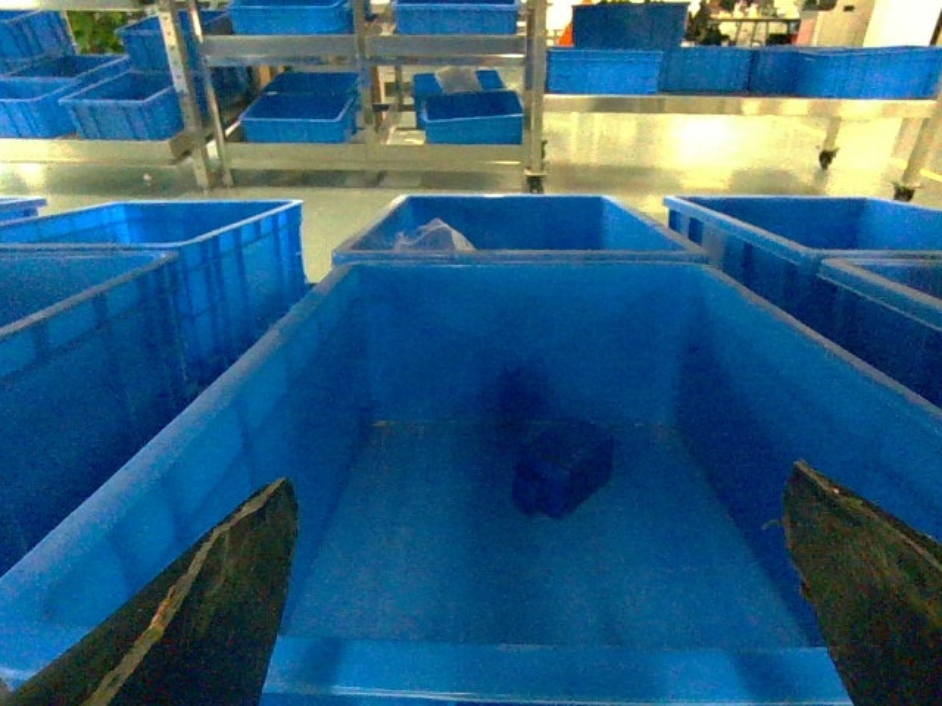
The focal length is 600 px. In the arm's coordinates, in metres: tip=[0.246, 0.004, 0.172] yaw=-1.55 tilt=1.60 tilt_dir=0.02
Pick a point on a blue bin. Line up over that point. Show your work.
Blue bin: at (178, 487)
Spot straight below the gripper: below the picture
Error right in the picture ≈ -0.125 m
Error up in the picture ≈ 0.100 m
Picture right, in the arm's axes = (cos(yaw), sin(yaw)) = (cos(-1.55), sin(-1.55)) = (0.021, -1.000)
Picture up, in the arm's axes = (-sin(yaw), cos(yaw)) = (1.000, 0.021)
Move = error right * picture right + error up * picture up = -0.125 * (0.021, -1.000) + 0.100 * (1.000, 0.021) = (0.097, 0.127) m
New position = tip + move = (0.246, 0.004) + (0.097, 0.127) = (0.343, 0.131) m
Distance to move = sqrt(0.097^2 + 0.127^2) = 0.160 m
Lined up already (within 0.02 m)? 0.160 >= 0.02, so no
